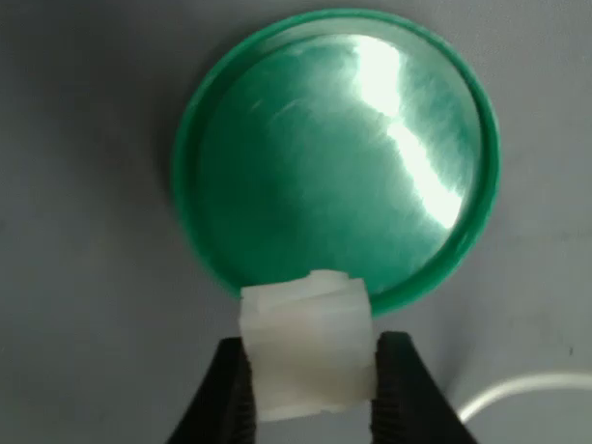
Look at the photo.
What distance separates the tiny white blocky plastic terminal at pixel x=308, y=347 from the camera? Round it. Reply in plain English. Roughly 12 cm from the viewpoint.
Relative to the camera, is pixel x=105, y=320 farther off than pixel x=231, y=2? Yes or no? yes
What's nearer the camera in this picture, pixel x=324, y=420 or the flat round dark-green plastic lid at pixel x=333, y=157? Reply in plain English. It looks like the flat round dark-green plastic lid at pixel x=333, y=157 is nearer.
depth of pixel x=347, y=197
Round it. Reply in plain English. The depth is 15 cm.
